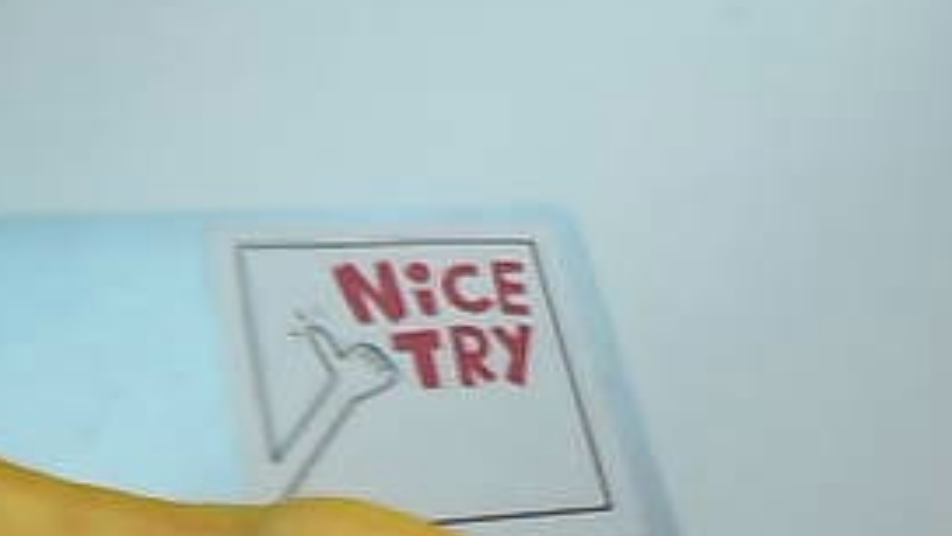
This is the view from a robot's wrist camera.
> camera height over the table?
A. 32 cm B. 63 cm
A
